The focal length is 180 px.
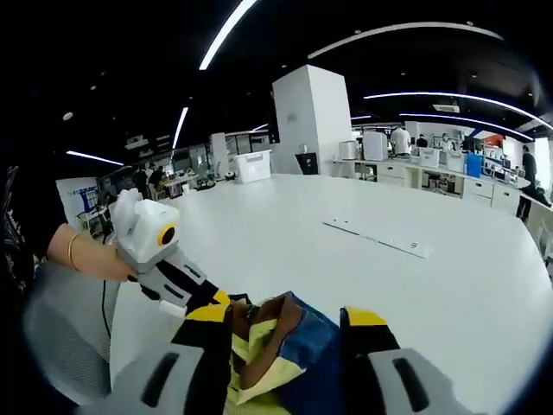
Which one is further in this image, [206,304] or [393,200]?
[393,200]

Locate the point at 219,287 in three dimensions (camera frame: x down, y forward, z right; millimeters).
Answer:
(116, 300, -117)

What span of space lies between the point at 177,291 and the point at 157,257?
0.05m

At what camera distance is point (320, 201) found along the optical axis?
69.8 cm

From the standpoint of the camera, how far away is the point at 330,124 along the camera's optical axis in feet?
8.75

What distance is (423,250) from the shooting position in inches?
12.15

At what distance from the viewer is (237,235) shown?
1.639ft

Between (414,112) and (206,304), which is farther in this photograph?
(414,112)

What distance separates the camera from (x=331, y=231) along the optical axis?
0.46m

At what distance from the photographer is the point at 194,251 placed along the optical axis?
43.8 cm

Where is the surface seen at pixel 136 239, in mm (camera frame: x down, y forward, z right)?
(16, 137, -145)

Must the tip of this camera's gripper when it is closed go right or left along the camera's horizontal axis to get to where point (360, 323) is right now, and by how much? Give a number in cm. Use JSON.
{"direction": "right", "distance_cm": 3.0}

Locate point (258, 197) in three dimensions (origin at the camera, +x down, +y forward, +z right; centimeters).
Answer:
(-12.6, 88.6, -12.3)

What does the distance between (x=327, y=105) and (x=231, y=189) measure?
8.078 ft

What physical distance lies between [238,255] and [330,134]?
2919 millimetres

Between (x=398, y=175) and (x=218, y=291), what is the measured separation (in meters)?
2.32

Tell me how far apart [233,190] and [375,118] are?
238.41 inches

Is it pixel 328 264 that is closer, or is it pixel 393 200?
pixel 328 264

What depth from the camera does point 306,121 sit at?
265.0cm

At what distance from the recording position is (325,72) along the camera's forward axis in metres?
2.34

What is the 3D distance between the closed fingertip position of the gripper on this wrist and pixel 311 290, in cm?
15.7

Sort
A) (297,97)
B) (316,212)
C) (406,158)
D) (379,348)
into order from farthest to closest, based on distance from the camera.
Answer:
(297,97) → (406,158) → (316,212) → (379,348)

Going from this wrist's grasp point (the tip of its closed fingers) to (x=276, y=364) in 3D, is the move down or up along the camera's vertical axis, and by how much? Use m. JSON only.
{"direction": "down", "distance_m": 0.059}

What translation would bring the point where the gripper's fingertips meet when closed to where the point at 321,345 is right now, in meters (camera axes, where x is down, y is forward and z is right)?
(0.056, 0.009, 0.023)

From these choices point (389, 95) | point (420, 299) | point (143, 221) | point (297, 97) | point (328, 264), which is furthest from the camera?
point (389, 95)

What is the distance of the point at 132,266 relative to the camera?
144mm

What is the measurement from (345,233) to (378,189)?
516mm
